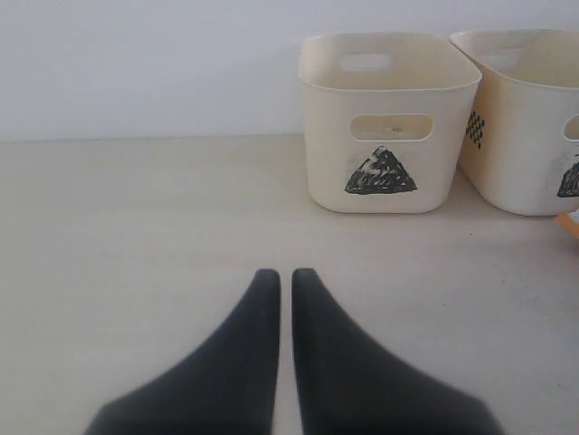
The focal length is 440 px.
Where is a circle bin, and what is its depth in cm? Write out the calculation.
Location: (389, 97)
Opposite edges: (304, 122), (466, 122)
Size in the image = 466 - 304 = 162 px
Physical size ≈ 15.8 cm
Distance from the camera = focal length * physical size / size in the image = 440 * 15.8 / 162 = 42.9 cm
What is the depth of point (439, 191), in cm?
47.6
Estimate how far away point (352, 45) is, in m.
0.615
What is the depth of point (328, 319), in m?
0.087
